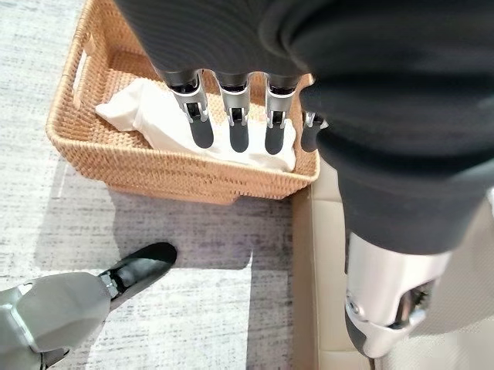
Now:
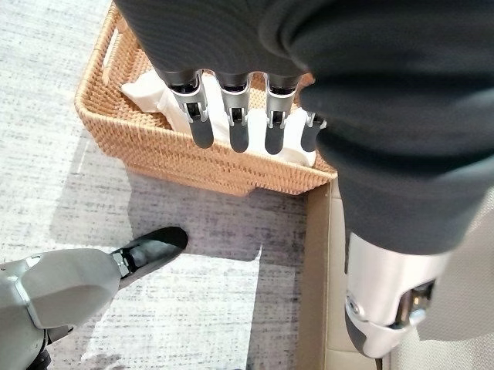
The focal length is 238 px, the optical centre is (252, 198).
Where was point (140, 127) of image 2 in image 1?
[114, 149]
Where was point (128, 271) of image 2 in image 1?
[117, 292]
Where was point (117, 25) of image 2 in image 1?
[85, 48]
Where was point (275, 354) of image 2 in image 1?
[274, 360]
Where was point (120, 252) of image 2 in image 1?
[107, 273]
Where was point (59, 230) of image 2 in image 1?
[43, 257]
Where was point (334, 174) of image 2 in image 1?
[313, 177]
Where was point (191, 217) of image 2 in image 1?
[178, 231]
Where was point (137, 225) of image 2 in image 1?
[124, 244]
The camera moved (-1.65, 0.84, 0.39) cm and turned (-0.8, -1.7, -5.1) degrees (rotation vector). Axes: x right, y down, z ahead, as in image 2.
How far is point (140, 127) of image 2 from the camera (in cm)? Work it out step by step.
In image 1: (114, 149)
Lens distortion: small
Without the rotation = (114, 149) rotated by (0.8, 1.7, 5.1) degrees = (128, 135)
Parallax in x = 128 - 140 = -12 px
Pixels from centre = 128 - 252 = -124 px
Depth = (focal length × move right - pixels from centre × move ahead) / parallax = (238 × (-1.65) - (-124) × 0.39) / (-12) = (-392.7 - (-48.36)) / (-12) = -344.34 / (-12) = 28.7 cm
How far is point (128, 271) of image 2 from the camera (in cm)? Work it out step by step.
In image 1: (117, 292)
Lens distortion: small
Without the rotation = (117, 292) rotated by (0.8, 1.7, 5.1) degrees = (119, 275)
Parallax in x = 119 - 128 = -9 px, too small to triangulate
Estimated depth ≈ 40.2 cm
